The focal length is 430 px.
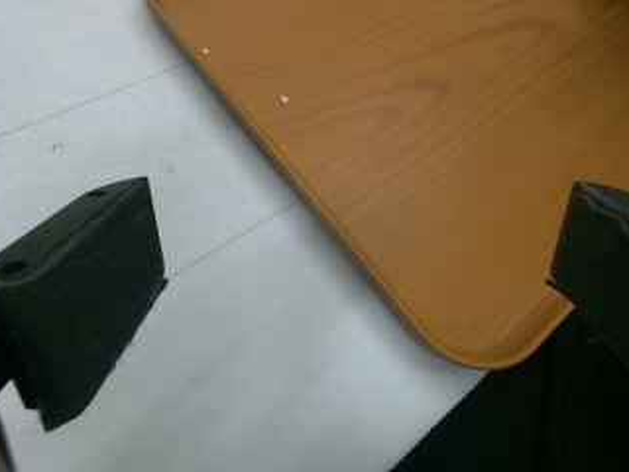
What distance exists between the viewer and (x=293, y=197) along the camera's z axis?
0.187 m

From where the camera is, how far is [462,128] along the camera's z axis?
0.216 metres

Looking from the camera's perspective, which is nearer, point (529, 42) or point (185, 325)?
point (185, 325)

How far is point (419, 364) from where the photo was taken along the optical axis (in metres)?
0.166

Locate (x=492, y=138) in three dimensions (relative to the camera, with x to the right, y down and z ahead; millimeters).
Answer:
(92, -50, 217)

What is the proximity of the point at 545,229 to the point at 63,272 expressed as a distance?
0.660 feet

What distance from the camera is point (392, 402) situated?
0.519ft

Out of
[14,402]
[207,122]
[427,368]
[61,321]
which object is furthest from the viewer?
[207,122]

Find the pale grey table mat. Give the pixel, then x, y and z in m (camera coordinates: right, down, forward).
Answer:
(59, 89), at (-0.112, -0.064, 0.188)

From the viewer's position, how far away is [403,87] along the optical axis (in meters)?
0.220

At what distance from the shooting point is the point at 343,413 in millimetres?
153

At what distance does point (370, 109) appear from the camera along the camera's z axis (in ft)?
0.693

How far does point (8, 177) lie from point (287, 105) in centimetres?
11.9

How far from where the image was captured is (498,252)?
0.191 metres

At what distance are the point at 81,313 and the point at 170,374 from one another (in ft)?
0.293

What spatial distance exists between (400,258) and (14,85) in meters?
0.182

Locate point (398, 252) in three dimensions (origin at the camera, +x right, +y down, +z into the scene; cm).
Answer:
(3.6, 0.7, 18.3)

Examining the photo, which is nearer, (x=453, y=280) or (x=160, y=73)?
(x=453, y=280)
